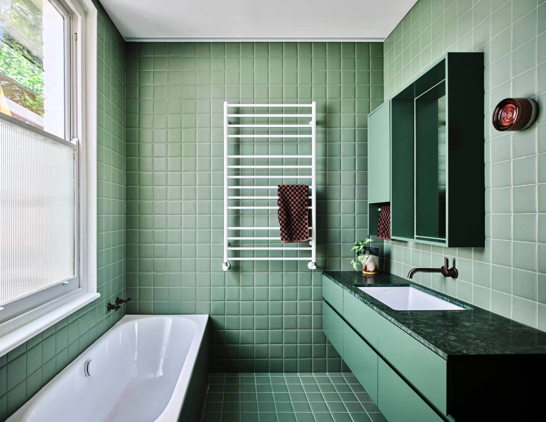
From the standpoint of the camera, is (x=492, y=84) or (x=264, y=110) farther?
(x=264, y=110)

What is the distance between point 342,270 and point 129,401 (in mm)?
1634

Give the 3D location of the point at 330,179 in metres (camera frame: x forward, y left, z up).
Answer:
(2.55, -0.44, 0.24)

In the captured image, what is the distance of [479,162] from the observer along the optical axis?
1.51 metres

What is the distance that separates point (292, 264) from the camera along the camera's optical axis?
2539mm

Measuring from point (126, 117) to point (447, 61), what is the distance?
2.14 meters

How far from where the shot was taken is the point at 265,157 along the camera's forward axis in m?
2.49

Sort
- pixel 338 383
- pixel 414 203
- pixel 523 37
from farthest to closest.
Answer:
1. pixel 338 383
2. pixel 414 203
3. pixel 523 37

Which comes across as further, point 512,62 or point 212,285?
point 212,285

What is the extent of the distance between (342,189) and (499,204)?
1222 millimetres

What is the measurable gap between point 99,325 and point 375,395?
5.34 feet

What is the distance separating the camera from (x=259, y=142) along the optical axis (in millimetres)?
2520

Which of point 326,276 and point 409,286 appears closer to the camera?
point 409,286

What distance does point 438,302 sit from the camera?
1.74 meters

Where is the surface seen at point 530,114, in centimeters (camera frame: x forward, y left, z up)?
(124, -95, 36)

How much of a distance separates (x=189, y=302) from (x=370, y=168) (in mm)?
1661

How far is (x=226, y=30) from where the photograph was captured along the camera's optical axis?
2.38 metres

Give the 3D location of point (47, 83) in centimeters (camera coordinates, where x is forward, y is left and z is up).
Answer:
(170, 114, 65)

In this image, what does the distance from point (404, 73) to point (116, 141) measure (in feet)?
6.69

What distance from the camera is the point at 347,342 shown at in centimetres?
198

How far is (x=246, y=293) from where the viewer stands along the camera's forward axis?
252cm

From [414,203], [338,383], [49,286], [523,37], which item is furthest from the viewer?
[338,383]

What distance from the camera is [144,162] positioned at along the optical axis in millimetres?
2516
